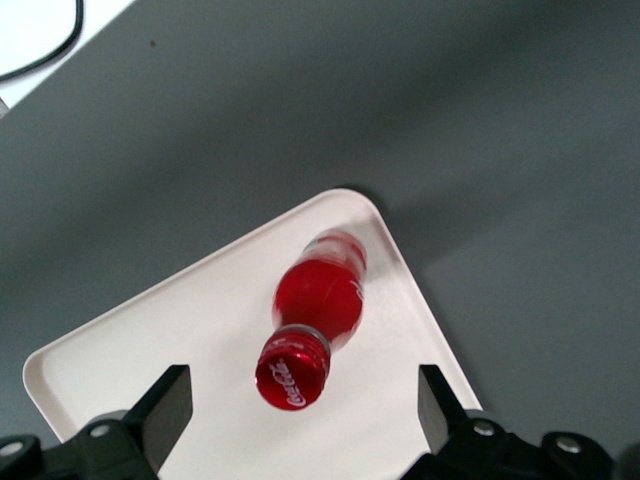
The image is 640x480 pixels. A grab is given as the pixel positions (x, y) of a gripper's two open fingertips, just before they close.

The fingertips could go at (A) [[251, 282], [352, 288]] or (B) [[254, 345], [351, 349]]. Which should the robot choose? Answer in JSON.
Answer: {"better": "B", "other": "slips"}

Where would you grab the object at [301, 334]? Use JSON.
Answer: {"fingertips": [[249, 326], [352, 363]]}

